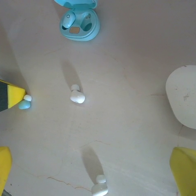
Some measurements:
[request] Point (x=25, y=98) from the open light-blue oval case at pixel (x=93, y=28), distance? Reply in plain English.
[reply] roughly 15.0 cm
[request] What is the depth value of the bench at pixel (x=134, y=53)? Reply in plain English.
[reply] Close to 19.5 cm.
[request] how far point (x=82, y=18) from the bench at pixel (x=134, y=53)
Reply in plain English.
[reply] roughly 8.2 cm
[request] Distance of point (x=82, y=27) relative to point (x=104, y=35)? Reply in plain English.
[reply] The distance is about 3.0 cm.
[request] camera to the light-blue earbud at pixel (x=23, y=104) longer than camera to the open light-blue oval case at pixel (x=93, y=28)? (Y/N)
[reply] Y
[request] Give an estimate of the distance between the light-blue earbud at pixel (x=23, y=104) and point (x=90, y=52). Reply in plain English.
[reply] 13.2 cm
